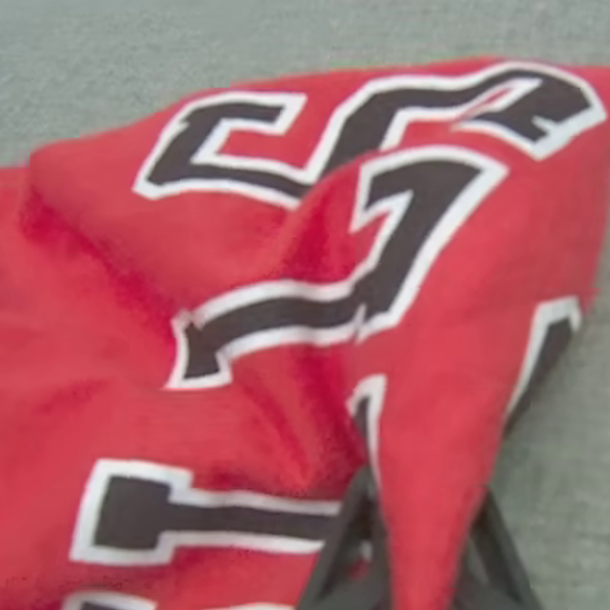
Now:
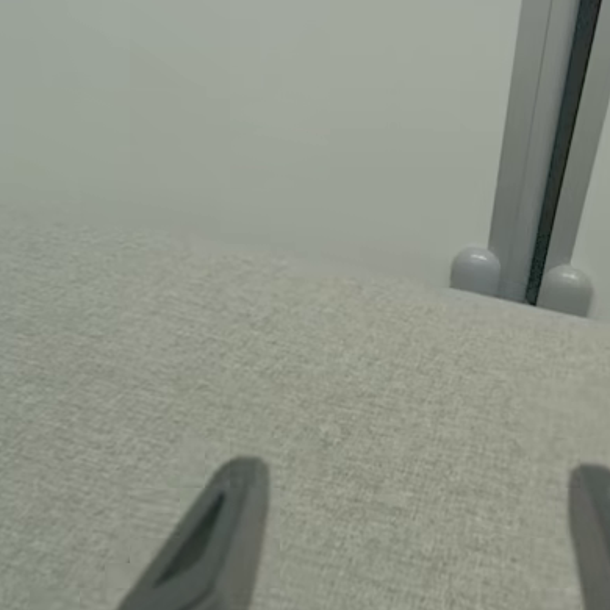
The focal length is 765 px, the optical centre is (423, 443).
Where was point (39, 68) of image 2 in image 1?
out of view
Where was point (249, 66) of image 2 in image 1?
out of view
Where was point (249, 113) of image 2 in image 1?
out of view
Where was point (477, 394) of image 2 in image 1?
out of view
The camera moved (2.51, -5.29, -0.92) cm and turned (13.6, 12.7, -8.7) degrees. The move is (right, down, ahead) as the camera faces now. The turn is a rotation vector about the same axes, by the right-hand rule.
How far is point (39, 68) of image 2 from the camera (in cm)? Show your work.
In image 1: out of view, so can't triangulate
Estimated depth ≈ 58.8 cm
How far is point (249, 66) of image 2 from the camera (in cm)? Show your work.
In image 1: out of view, so can't triangulate
Estimated depth ≈ 53.9 cm
